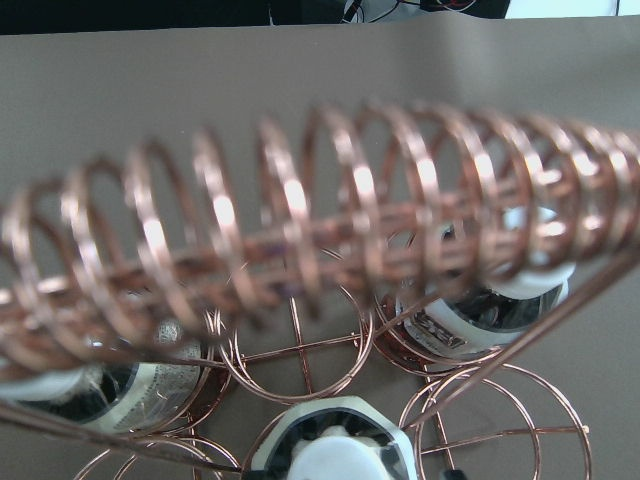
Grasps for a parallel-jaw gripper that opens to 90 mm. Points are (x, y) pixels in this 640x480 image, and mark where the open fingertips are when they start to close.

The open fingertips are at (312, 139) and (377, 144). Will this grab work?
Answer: Yes

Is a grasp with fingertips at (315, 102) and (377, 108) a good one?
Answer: No

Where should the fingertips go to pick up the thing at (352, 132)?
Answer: [[315, 135], [370, 141]]

